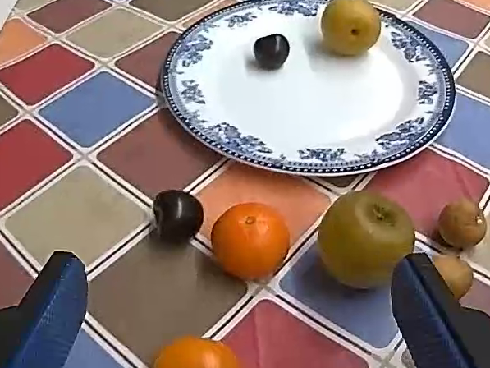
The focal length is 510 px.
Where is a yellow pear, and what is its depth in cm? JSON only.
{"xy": [349, 25], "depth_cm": 37.6}
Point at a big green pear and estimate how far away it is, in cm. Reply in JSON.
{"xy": [364, 238], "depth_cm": 22.6}
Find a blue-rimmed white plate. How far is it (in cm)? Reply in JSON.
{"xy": [311, 136], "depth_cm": 33.0}
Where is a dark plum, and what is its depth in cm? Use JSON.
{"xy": [271, 52], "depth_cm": 37.9}
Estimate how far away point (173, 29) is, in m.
0.443
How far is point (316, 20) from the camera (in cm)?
43.5
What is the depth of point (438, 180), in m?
0.304
